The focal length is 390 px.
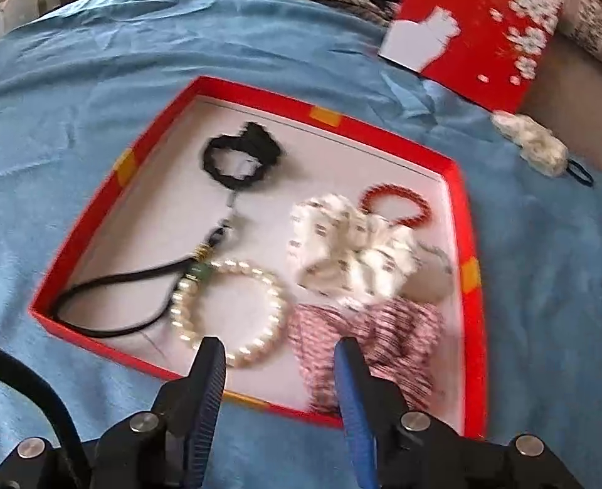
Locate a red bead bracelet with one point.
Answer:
(394,188)

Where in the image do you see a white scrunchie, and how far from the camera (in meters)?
[347, 249], 0.239 meters

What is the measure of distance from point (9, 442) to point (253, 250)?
202 mm

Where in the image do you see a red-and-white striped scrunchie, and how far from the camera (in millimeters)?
(385, 331), 200 millimeters

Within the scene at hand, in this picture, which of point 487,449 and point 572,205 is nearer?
point 487,449

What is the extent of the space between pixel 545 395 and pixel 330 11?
0.602m

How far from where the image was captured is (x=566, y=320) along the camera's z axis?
0.300 m

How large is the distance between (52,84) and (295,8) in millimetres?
389

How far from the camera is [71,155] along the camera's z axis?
27.1 centimetres

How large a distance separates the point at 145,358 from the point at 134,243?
0.080 meters

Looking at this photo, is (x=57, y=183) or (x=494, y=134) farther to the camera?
(x=494, y=134)

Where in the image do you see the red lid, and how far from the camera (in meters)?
(473, 17), 0.464 meters

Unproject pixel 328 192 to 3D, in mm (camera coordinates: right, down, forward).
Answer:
(22, -42, 308)

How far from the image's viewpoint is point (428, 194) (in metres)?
0.345

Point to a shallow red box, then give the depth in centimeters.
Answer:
(464, 232), 29.4 centimeters

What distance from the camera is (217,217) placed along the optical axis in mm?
264

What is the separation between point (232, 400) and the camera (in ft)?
0.604

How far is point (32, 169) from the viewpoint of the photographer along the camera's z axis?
0.252 m

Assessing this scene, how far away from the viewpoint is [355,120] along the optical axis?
34.3 cm

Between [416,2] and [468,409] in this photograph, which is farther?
[416,2]

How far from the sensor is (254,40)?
47.3 cm

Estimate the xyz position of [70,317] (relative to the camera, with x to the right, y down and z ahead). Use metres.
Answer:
(-0.135, 0.043, 0.194)

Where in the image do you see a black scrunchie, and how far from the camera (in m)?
(244, 158), 0.304 m
